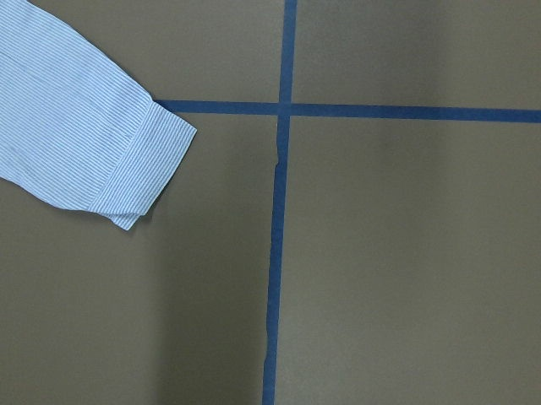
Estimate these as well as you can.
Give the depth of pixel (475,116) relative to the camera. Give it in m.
Depth: 0.304 metres.
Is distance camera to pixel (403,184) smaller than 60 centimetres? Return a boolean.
True
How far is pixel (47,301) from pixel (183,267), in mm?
They're about 125 millimetres apart.
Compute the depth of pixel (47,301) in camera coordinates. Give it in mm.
Maybe 340 millimetres.
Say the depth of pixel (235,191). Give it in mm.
The depth is 323 millimetres.
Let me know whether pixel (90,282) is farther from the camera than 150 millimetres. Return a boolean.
True
